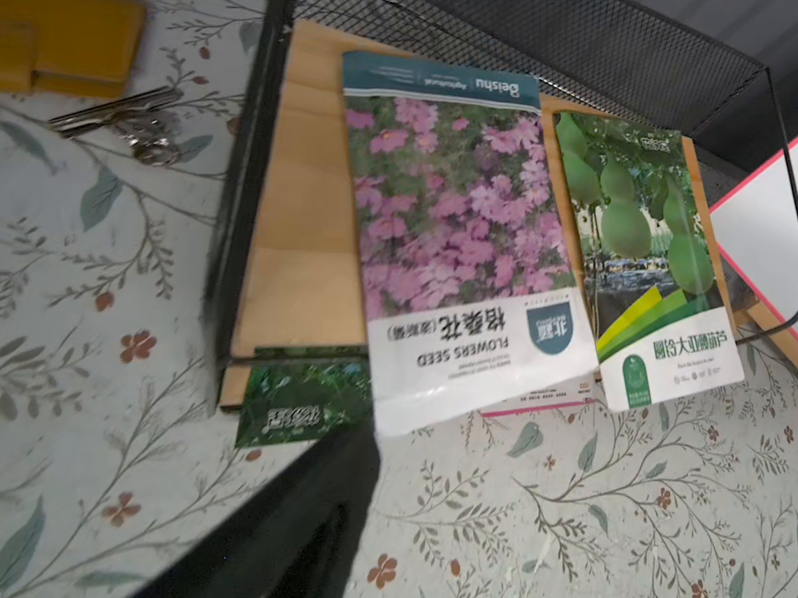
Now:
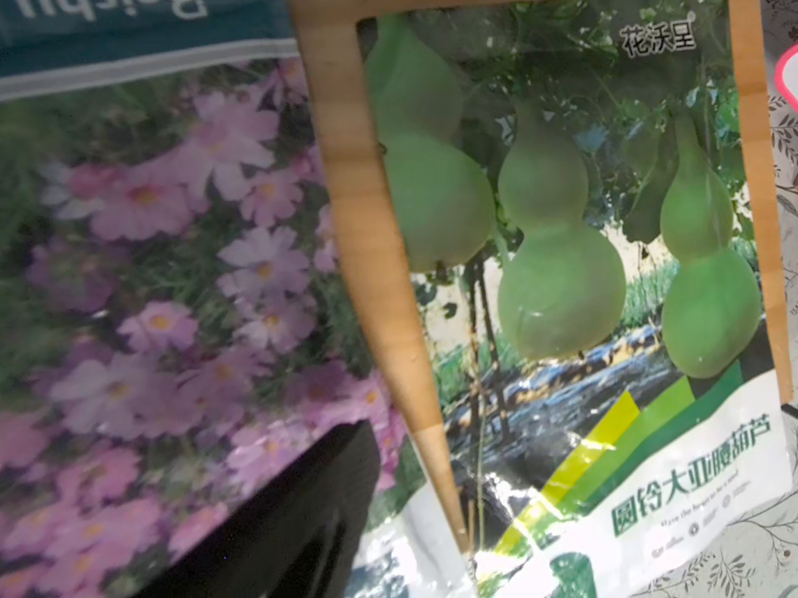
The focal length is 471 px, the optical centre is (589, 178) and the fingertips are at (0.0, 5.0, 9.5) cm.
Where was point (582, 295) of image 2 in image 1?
[634, 233]
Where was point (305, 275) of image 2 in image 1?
[546, 179]
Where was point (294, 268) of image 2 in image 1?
[543, 176]
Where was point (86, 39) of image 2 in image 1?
[490, 95]
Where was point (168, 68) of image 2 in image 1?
[511, 107]
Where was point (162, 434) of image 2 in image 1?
[497, 221]
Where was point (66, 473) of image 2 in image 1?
[468, 222]
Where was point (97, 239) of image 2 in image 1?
[491, 148]
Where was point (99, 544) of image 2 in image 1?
[475, 252]
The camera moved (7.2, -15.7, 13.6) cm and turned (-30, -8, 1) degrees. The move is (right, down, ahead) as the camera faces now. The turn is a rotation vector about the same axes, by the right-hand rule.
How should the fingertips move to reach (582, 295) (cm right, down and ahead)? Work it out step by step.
Match in image 1: (634, 233)
Lens distortion: small
Without the rotation = (634, 233) rotated by (30, 8, -1) degrees = (709, -29)
Disparity in y = -29 - 295 = -324 px
Pixels from centre = -29 - 178 = -207 px
Depth = (focal length * move down - pixels from centre * move ahead) / disparity = (471 * (-15.7) - (-207) * 13.6) / (-324) = (-7394.7 - (-2815.2)) / (-324) = -4579.5 / (-324) = 14.1 cm
Right of the camera ≈ -0.2 cm
Down from the camera ≈ 3.3 cm
Offset = (right, down, depth) - fingertips = (-0.2, 3.3, 14.1) - (0.0, 5.0, 9.5) = (-0.2, -1.7, 4.6) cm
Would closing now pinch that exact spot? no
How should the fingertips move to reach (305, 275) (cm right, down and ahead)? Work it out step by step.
Match in image 1: (546, 179)
Lens distortion: small
Without the rotation = (546, 179) rotated by (30, 8, -1) degrees = (610, -92)
Disparity in y = -92 - 275 = -367 px
Pixels from centre = -92 - 178 = -270 px
Depth = (focal length * move down - pixels from centre * move ahead) / disparity = (471 * (-15.7) - (-270) * 13.6) / (-367) = (-7394.7 - (-3672)) / (-367) = -3722.7 / (-367) = 10.1 cm
Right of the camera = (x - centre x) * depth / focal length = (305 - 589) * 10.1 / 471 = -6.1 cm
Down from the camera = (y - centre y) * depth / focal length = (275 - 178) * 10.1 / 471 = 2.1 cm
Offset = (right, down, depth) - fingertips = (-6.1, 2.1, 10.1) - (0.0, 5.0, 9.5) = (-6.1, -2.9, 0.6) cm
Would closing now pinch that exact spot? no
